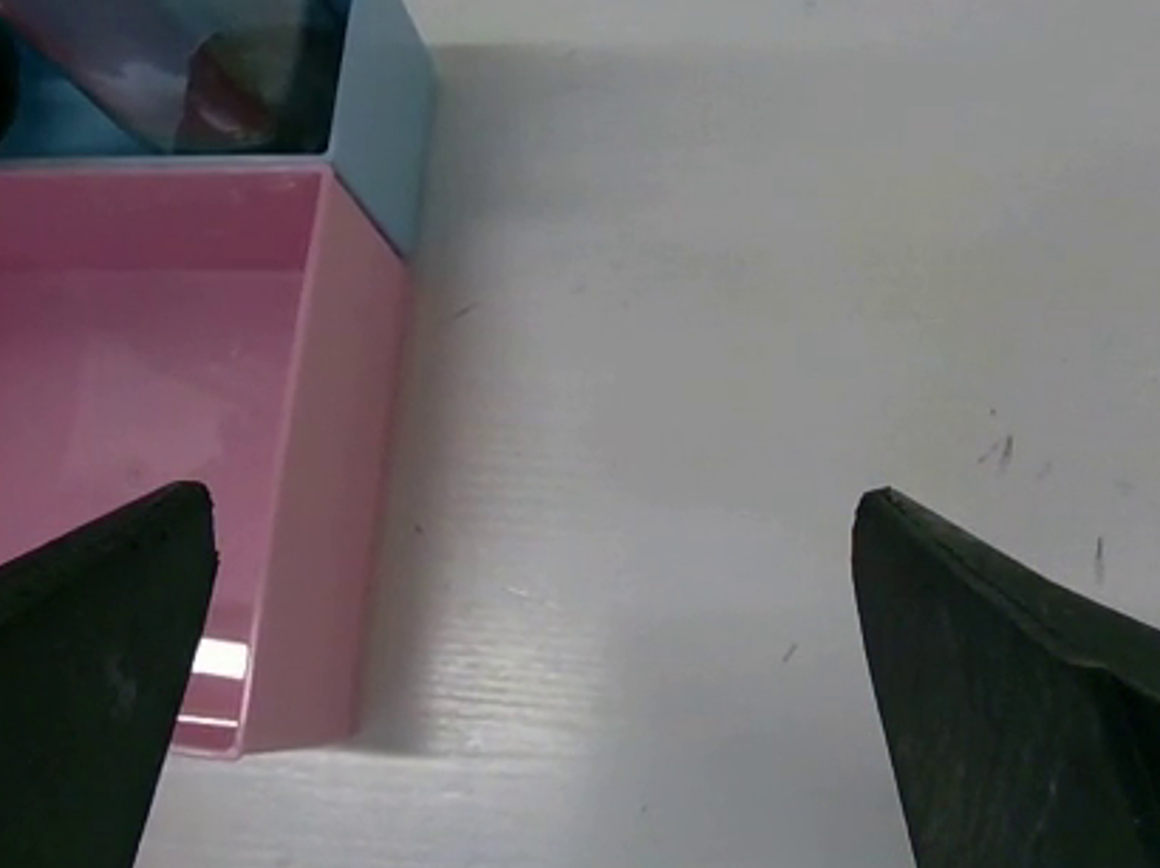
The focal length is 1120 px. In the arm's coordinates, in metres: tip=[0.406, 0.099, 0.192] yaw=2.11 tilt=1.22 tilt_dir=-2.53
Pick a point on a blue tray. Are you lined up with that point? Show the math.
Blue tray: at (372, 40)
Spot straight below the gripper: (670, 642)
Gap right in the image ≈ -0.074 m
Gap up in the image ≈ 0.161 m
Image right, in the arm's axes = (cos(yaw), sin(yaw)) = (cos(2.11), sin(2.11)) = (-0.513, 0.858)
Image up, in the arm's axes = (-sin(yaw), cos(yaw)) = (-0.858, -0.513)
Move = gap right × image right + gap up × image up = -0.074 × (-0.513, 0.858) + 0.161 × (-0.858, -0.513) = (-0.100, -0.146) m
Target = tip + move = (0.406, 0.099) + (-0.100, -0.146) = (0.306, -0.047) m
Length of the move = √((-0.100)² + (-0.146)²) = 0.177 m
Lined up (within 0.02 m)? 0.177 ≥ 0.02, so no
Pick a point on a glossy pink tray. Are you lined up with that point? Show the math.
Glossy pink tray: at (66, 408)
Spot straight below the gripper: (670, 642)
Gap right in the image ≈ -0.195 m
Gap up in the image ≈ 0.076 m
Image right, in the arm's axes = (cos(yaw), sin(yaw)) = (cos(2.11), sin(2.11)) = (-0.513, 0.858)
Image up, in the arm's axes = (-sin(yaw), cos(yaw)) = (-0.858, -0.513)
Move = gap right × image right + gap up × image up = -0.195 × (-0.513, 0.858) + 0.076 × (-0.858, -0.513) = (0.035, -0.206) m
Target = tip + move = (0.406, 0.099) + (0.035, -0.206) = (0.441, -0.107) m
Length of the move = √(0.035² + (-0.206)²) = 0.209 m
Lined up (within 0.02 m)? 0.209 ≥ 0.02, so no
